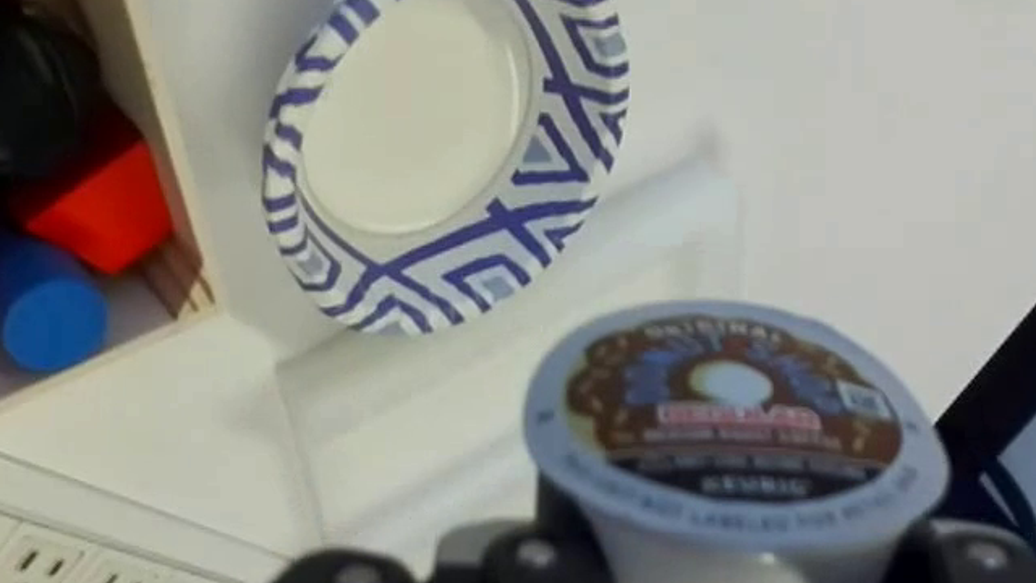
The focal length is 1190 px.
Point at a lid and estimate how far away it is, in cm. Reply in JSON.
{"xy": [726, 426], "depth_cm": 14.7}
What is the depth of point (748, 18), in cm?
51.1
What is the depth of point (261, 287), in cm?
44.1
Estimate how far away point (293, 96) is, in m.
0.365
